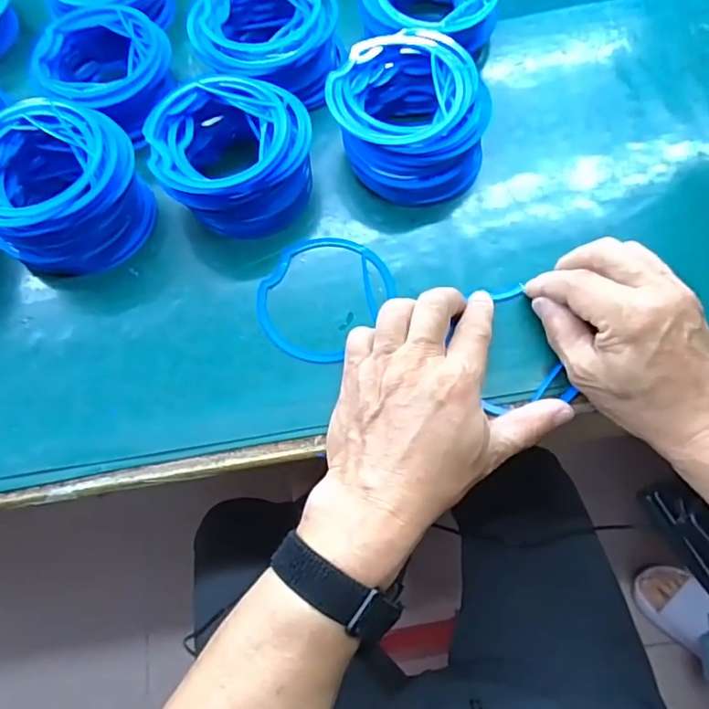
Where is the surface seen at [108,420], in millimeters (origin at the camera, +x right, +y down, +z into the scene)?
(-157, 42, 350)

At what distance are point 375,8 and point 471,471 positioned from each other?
349mm

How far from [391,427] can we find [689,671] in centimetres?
100.5

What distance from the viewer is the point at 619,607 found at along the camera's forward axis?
52.0 cm

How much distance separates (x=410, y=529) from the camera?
0.958 ft

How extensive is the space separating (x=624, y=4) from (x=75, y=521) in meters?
1.826

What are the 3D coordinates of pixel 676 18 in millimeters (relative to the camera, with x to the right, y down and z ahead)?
(267, -278, 454)

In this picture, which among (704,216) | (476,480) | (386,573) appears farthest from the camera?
(704,216)

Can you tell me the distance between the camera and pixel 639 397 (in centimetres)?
30.2

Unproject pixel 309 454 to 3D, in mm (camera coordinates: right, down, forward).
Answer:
(-28, 63, 345)

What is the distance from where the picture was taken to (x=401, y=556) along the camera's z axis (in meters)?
0.290

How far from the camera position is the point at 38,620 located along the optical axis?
1659 millimetres

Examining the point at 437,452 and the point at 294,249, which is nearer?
the point at 437,452

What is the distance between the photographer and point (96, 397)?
14.10 inches

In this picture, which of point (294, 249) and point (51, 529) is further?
point (51, 529)

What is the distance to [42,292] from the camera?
394 millimetres

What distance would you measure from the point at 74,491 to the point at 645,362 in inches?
13.52

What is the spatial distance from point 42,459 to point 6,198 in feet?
0.578

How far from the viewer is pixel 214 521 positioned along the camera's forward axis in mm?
636

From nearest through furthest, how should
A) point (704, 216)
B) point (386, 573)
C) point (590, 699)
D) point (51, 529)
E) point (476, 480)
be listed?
point (386, 573)
point (476, 480)
point (704, 216)
point (590, 699)
point (51, 529)

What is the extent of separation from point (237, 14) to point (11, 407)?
0.350 meters

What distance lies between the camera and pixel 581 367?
1.049 ft

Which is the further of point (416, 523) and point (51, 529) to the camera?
point (51, 529)
